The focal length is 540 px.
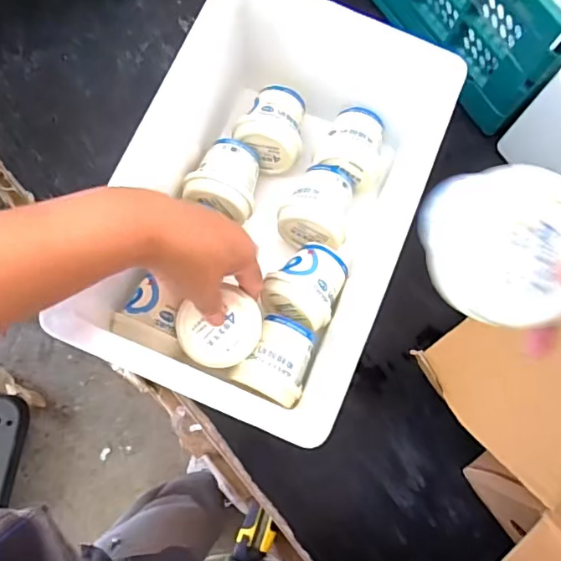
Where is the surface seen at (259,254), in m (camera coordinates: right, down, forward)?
(-0.023, -0.027, 0.571)

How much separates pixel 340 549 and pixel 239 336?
9.18 inches

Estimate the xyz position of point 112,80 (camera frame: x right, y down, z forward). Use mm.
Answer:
(-186, -221, 598)

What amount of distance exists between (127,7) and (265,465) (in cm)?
53.0

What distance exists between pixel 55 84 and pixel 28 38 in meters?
0.06

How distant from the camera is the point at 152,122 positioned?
43.2 centimetres

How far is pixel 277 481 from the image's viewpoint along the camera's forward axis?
0.51m

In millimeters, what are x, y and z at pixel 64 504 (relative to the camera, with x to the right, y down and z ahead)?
(-492, 512, 1230)

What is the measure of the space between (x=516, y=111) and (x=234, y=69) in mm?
292

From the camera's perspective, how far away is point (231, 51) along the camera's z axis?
0.49 metres

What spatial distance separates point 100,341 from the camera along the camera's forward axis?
1.282ft

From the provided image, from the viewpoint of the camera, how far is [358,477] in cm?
52.4

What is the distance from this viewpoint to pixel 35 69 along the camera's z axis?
597 millimetres

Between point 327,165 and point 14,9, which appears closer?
point 327,165

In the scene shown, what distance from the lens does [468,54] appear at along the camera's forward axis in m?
0.57

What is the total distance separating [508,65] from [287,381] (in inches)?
14.53

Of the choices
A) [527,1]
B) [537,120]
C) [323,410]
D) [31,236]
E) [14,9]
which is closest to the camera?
[31,236]

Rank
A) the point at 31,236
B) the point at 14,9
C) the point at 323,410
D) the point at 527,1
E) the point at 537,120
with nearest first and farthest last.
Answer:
the point at 31,236 → the point at 323,410 → the point at 527,1 → the point at 537,120 → the point at 14,9

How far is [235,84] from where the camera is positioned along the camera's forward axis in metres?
0.55

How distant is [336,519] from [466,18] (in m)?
0.51

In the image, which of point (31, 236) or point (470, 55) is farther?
point (470, 55)

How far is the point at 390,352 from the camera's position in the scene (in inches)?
21.59

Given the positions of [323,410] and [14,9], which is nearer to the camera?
[323,410]
